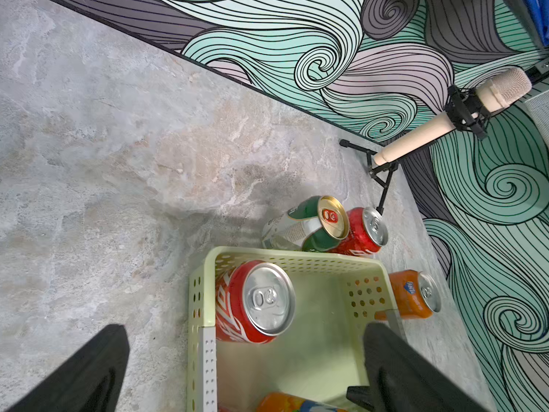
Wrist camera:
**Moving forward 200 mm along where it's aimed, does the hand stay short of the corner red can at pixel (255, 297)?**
no

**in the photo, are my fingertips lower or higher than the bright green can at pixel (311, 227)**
lower

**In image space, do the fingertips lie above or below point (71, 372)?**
above

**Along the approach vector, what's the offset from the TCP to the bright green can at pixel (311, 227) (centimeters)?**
approx. 18.5 cm

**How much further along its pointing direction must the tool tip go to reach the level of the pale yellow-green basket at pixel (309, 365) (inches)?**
approx. 5.5 in

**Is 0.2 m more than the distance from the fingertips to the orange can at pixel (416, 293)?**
no

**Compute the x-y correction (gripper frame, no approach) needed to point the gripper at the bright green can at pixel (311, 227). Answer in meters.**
right: 0.080 m, down: 0.077 m

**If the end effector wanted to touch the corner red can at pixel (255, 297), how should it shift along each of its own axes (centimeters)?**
right: 0.9 cm, down: 7.3 cm, forward: 8.3 cm

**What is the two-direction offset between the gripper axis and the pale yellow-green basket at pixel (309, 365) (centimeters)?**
right: 8.7 cm, down: 25.3 cm

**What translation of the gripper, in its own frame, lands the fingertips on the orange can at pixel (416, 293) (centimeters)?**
right: 24.1 cm, down: 18.2 cm, forward: 18.8 cm

